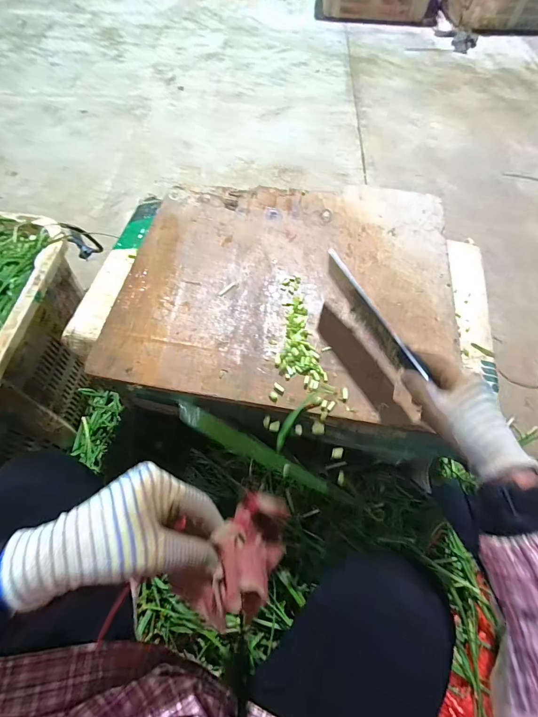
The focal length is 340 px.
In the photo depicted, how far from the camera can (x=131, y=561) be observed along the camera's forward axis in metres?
0.242

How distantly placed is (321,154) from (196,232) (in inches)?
42.63

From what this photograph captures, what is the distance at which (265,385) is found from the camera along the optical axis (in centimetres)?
47.0

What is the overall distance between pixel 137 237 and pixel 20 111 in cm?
149.4

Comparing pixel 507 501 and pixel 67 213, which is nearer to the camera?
pixel 507 501

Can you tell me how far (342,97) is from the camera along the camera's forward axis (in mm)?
1642

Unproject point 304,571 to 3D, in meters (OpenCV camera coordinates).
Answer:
(0.062, 0.378, 0.607)

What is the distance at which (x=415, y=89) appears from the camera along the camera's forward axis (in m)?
1.730

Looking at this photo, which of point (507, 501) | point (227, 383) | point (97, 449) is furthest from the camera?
point (97, 449)

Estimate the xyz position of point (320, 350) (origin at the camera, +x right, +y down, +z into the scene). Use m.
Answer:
(0.076, -0.012, 0.501)

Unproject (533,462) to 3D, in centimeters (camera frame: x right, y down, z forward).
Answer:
(23.8, 9.4, 30.8)

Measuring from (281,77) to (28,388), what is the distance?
194.0cm

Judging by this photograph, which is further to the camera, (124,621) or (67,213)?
(67,213)

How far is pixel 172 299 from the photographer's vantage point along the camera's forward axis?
53.1cm

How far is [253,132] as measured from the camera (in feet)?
4.774

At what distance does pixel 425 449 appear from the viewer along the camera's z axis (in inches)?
27.26

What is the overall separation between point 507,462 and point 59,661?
1.543ft

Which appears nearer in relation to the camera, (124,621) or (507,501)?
(507,501)

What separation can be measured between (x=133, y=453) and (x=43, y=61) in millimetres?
2147

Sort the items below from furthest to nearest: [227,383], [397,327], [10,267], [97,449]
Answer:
[97,449] → [10,267] → [397,327] → [227,383]

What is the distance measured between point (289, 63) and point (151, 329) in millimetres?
2030

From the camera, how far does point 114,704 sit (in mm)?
334

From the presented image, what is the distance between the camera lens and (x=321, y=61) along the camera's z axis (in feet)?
5.948
